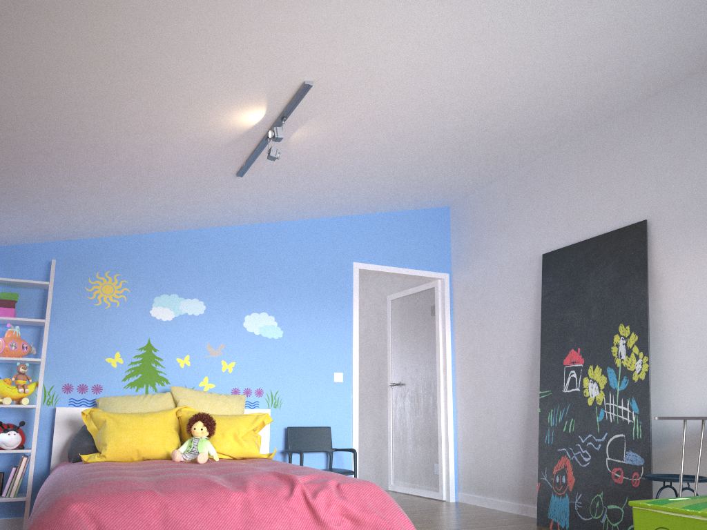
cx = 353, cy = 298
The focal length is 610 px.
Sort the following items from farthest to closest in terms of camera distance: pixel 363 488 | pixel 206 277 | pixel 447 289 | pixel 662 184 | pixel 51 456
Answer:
pixel 447 289
pixel 206 277
pixel 51 456
pixel 662 184
pixel 363 488

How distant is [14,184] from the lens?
328 centimetres

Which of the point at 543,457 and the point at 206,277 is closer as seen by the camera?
the point at 543,457

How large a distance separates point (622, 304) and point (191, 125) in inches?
114

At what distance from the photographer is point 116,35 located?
7.04ft

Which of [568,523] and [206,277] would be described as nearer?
[568,523]

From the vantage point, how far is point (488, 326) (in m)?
5.39

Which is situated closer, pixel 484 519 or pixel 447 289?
pixel 484 519

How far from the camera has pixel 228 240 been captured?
5063mm

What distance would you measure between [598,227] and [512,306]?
1043mm

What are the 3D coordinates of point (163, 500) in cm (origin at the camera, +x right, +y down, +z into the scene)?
(-80, 85, 256)

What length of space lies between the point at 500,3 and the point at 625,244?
218cm

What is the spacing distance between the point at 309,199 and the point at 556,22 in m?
2.45

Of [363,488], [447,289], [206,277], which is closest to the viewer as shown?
[363,488]

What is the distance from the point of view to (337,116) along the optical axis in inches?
128

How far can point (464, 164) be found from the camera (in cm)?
470

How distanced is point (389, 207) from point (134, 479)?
139 inches

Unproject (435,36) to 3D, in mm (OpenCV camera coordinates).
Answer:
(350, -1124, 2617)

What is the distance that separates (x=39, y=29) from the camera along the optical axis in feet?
6.64

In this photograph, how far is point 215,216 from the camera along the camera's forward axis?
471cm

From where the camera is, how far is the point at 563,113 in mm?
3982

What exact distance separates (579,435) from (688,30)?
2.51 meters

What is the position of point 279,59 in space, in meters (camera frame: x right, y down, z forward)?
(-0.31, -1.00, 2.55)
